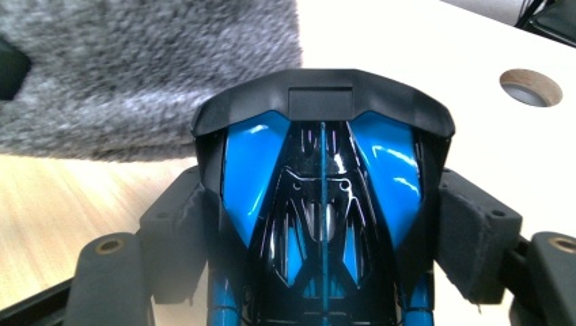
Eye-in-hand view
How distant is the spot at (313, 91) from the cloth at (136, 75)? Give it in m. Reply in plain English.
The distance from the cloth at (136, 75) to the spot at (313, 91) is 0.056 m.
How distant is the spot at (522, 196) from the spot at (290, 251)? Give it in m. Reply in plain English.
The distance from the spot at (290, 251) to the spot at (522, 196) is 0.203 m.
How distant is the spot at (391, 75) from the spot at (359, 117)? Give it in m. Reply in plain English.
The distance from the spot at (359, 117) to the spot at (391, 75) is 0.219 m.
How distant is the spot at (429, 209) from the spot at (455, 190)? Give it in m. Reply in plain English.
The distance from the spot at (455, 190) to the spot at (429, 209) is 0.008 m.
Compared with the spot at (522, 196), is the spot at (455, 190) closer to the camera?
yes
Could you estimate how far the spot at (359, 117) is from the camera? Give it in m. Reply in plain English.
In this image, the depth of the spot at (359, 117) is roughly 0.075 m.
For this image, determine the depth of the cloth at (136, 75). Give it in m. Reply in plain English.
Along the camera's viewing axis, the cloth at (136, 75) is 0.090 m out.
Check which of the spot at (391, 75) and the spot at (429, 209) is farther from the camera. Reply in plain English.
From the camera's viewpoint, the farther of the spot at (391, 75) and the spot at (429, 209) is the spot at (391, 75).
